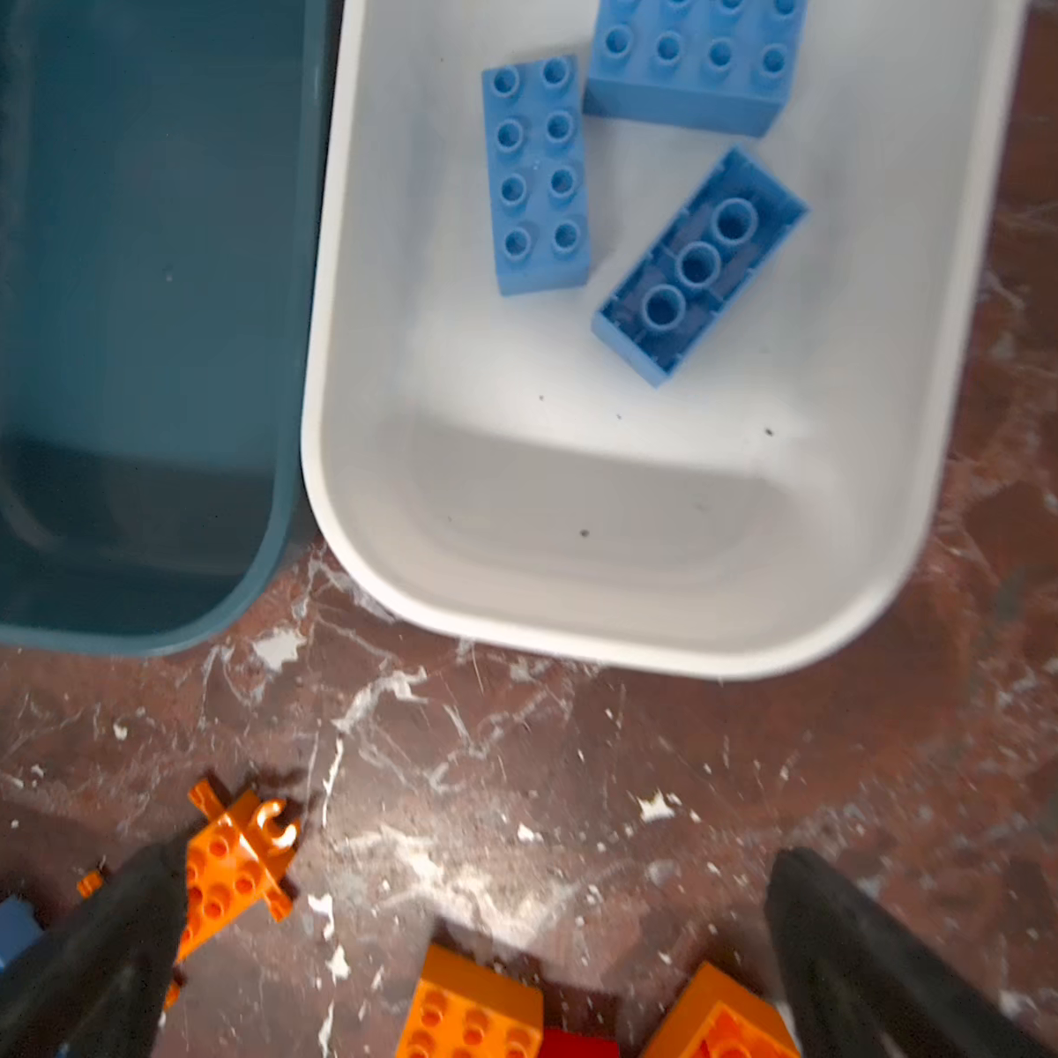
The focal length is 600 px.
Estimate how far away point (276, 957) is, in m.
0.247
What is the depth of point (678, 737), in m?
0.223
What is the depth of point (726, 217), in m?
0.193
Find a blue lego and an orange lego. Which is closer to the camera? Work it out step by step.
Blue lego: pixel (533, 137), depth ≈ 19.5 cm
Orange lego: pixel (475, 1016), depth ≈ 21.7 cm
Comparison: 19.5 < 21.7
Closer: blue lego
